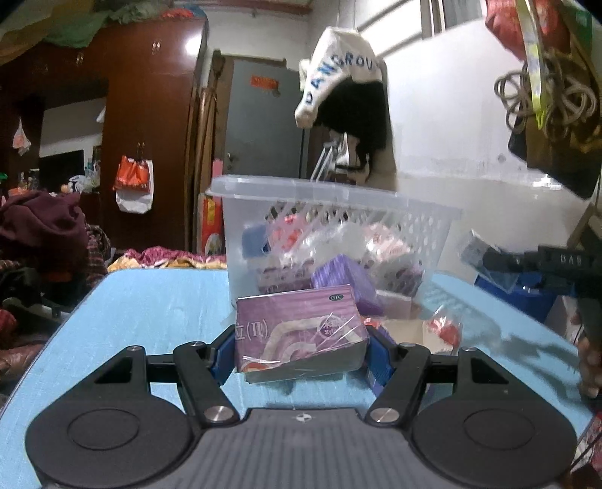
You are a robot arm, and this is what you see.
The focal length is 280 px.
How far off is the blue table @ <151, 301> from whoever took this picture in metres? Round it. -> 0.27 m
How far off is the jacket @ <346, 94> from whoever took this picture in metres? Round it. -> 1.14 m
How far off is the spot at pixel <70, 369> from whoever took this picture in metres? Round it. -> 0.14 m
How far off is the spot at pixel <422, 82> from whoever took this picture in metres? Round it. -> 0.97 m
How far off is the spot at pixel <246, 110> from whoever took this picture in metres? Round it. -> 2.33 m
